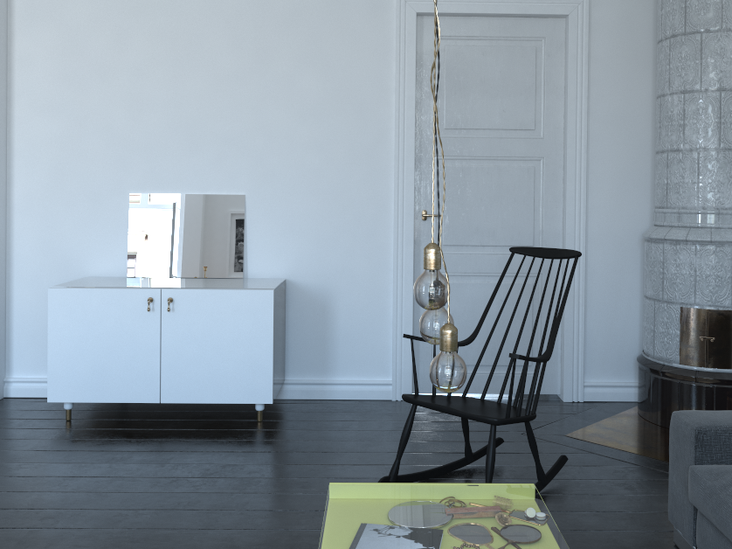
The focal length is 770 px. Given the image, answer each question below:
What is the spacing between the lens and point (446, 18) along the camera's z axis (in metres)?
4.59

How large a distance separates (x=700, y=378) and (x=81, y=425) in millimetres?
3284

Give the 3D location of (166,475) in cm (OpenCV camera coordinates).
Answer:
(-88, 88, 351)

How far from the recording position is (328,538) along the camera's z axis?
9059mm

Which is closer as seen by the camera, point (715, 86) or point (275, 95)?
point (715, 86)

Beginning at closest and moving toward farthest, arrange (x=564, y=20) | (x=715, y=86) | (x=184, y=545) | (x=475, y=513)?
(x=184, y=545)
(x=715, y=86)
(x=564, y=20)
(x=475, y=513)

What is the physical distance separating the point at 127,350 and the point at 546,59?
2.96 m

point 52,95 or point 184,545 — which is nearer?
point 184,545

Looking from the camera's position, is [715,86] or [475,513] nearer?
[715,86]

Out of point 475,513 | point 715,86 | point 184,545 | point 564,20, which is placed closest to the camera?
point 184,545

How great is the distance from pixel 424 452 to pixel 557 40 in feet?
8.47

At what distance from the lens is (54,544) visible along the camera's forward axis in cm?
284

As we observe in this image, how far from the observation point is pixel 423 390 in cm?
483

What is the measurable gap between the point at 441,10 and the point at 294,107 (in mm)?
1060

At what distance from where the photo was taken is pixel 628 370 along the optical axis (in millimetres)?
4743

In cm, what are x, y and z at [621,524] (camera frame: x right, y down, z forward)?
(97, 95, 300)

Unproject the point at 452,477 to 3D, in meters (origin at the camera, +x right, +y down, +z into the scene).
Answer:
(0.39, 0.89, 3.48)

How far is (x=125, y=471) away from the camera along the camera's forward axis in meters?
3.56

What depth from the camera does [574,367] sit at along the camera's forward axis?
186 inches

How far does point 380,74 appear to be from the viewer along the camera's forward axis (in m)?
4.58

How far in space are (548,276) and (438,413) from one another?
1271mm

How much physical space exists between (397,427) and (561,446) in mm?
869

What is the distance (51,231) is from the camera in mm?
4709
